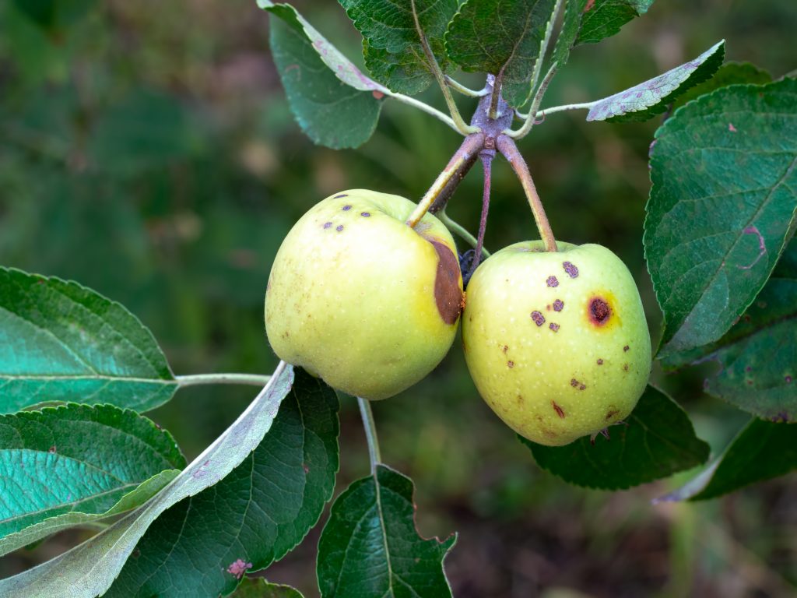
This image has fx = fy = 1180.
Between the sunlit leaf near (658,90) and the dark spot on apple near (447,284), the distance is 82 mm.
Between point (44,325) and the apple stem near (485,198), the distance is 164 mm.
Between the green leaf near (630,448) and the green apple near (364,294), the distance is 134 mm.
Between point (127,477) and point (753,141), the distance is 218 mm.
